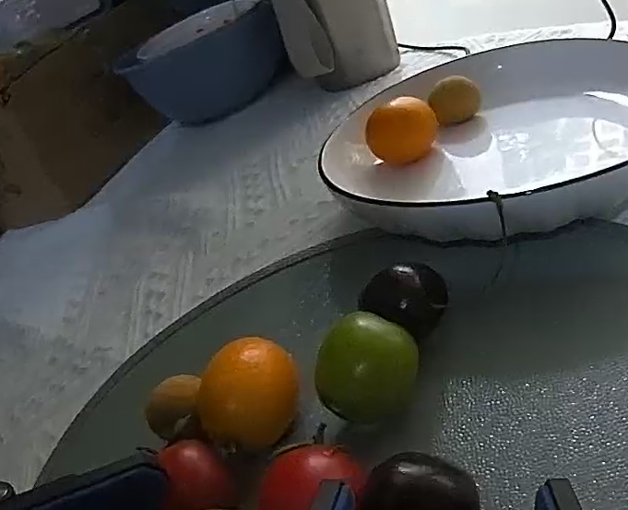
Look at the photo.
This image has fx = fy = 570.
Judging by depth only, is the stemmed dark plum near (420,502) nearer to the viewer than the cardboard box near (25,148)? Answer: Yes.
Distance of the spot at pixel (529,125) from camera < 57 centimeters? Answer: Yes.
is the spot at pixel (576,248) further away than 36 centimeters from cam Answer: No.
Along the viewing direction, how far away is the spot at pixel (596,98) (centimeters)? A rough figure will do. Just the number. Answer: 26
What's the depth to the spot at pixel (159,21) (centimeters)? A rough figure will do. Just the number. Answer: 56
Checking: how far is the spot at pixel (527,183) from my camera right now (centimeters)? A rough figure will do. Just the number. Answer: 22
